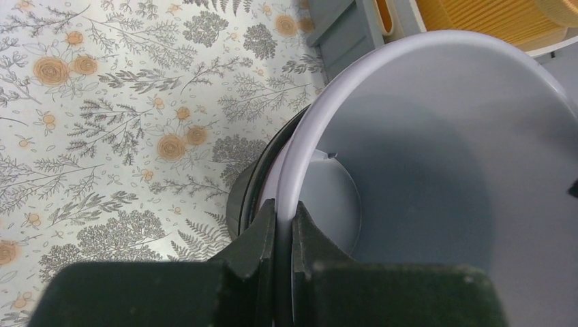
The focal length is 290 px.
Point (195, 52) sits 457mm from the camera.
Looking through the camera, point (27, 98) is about 378mm away.
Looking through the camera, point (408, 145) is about 263mm away.
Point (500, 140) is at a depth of 228mm.
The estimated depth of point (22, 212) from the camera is 370mm.
